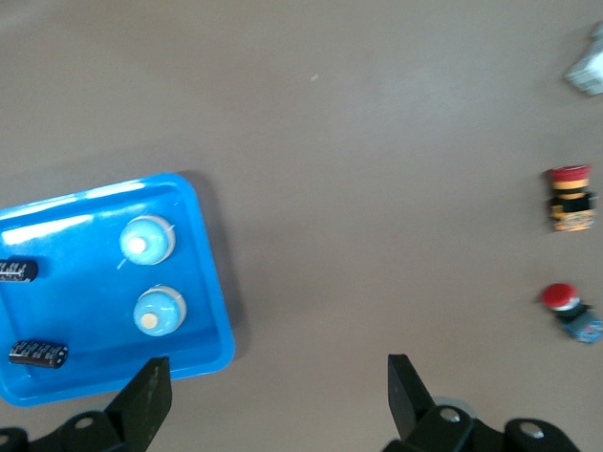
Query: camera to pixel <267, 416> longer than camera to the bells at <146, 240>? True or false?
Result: True
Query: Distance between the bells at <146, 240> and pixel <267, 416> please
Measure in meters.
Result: 0.299 meters
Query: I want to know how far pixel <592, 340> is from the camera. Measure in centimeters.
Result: 45.9 centimeters
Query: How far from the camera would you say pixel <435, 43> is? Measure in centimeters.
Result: 43.9 centimeters
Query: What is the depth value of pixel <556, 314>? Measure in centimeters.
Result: 47.8 centimeters
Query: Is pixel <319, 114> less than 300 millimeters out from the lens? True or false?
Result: False
